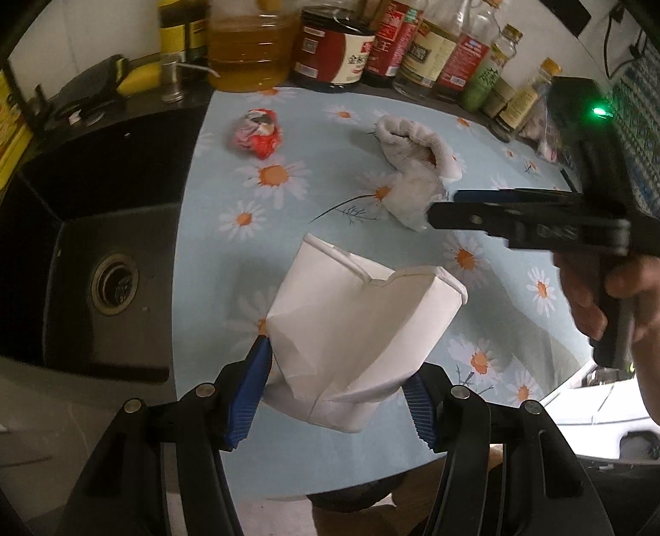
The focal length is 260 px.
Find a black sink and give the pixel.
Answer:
(100, 264)

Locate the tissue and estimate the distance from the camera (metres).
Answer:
[413,200], 0.216 metres

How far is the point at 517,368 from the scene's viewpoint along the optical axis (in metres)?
0.197

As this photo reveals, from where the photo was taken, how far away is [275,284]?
185mm

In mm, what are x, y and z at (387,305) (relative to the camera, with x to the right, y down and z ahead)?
(22, 14, 99)

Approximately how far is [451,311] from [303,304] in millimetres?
63

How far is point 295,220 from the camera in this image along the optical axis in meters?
0.208

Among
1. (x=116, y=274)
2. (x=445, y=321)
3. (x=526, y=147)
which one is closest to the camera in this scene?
(x=445, y=321)

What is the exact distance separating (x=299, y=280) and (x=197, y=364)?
0.331ft

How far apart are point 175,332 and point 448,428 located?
169 mm

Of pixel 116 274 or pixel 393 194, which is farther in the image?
pixel 116 274

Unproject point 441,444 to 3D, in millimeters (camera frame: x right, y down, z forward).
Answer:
(33, 52, 60)

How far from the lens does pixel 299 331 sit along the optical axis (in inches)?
4.18

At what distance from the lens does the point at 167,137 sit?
0.270 meters

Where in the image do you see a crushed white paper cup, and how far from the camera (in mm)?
(355, 327), 99 mm

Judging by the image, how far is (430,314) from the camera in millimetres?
92

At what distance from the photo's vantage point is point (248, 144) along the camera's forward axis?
0.203m

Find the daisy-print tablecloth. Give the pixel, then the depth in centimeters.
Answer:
(232, 264), 18.3 centimeters

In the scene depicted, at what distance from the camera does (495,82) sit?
0.309 meters

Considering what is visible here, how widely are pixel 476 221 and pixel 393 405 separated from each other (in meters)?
0.138

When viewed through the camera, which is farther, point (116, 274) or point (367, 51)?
point (116, 274)
